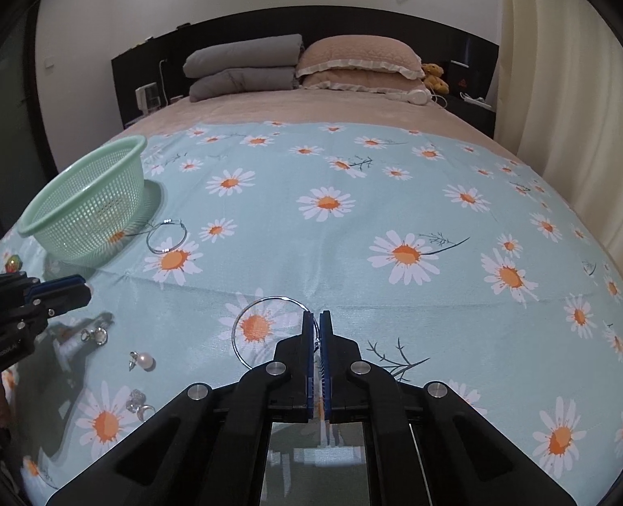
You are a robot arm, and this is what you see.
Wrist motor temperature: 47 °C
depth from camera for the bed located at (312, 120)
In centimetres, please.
52.3cm
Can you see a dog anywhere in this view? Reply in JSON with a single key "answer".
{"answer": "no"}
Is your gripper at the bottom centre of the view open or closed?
The gripper is closed, with its fingers pinched together around a thin metal ring.
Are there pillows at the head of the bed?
Yes, there are.
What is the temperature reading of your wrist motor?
47 °C
